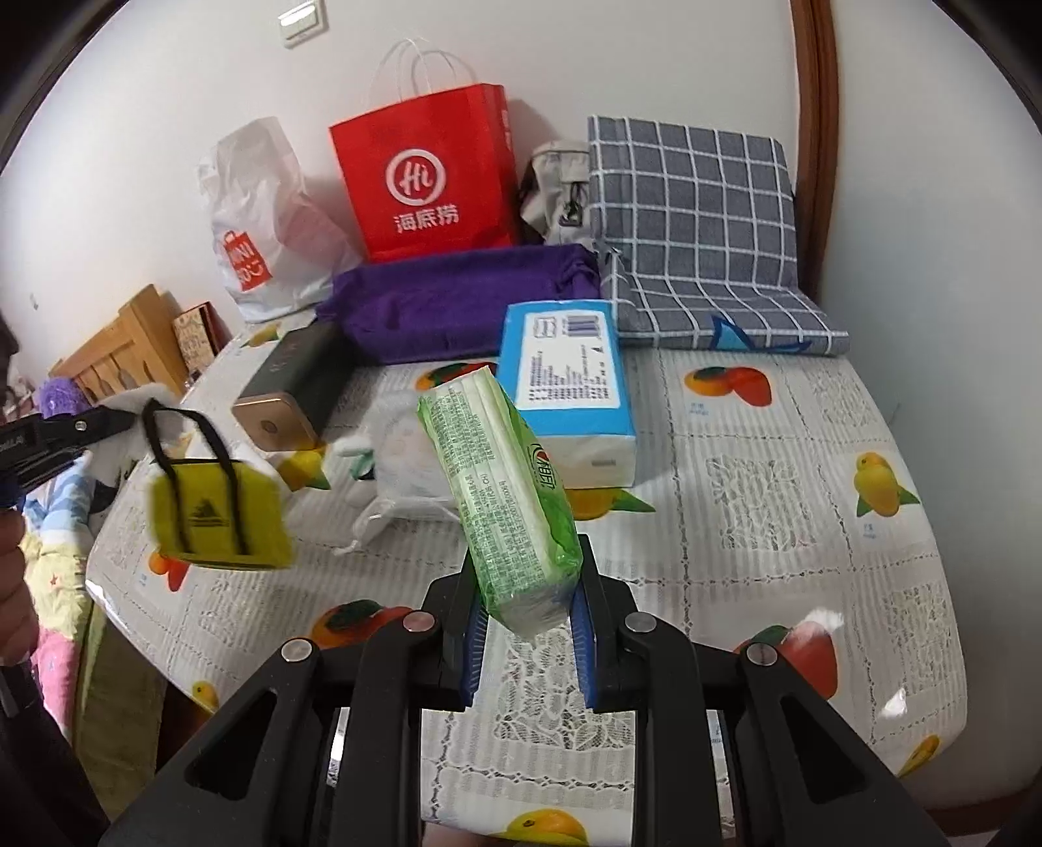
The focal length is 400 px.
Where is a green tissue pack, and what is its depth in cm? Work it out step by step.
Pixel: (515, 513)
Edge pixels: (461, 519), (560, 485)
Span in the image = sqrt((560 - 461)^2 + (519 - 485)^2) = 105 px
Actual span ≈ 2.6 cm
Depth = focal length * actual span / span in the image = 400 * 2.6 / 105 = 9.9 cm
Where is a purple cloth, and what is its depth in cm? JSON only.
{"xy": [428, 307], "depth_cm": 46.8}
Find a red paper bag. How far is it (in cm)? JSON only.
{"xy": [428, 166], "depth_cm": 42.8}
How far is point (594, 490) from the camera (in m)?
0.268
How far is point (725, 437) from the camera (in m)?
0.284
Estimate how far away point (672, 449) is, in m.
0.282
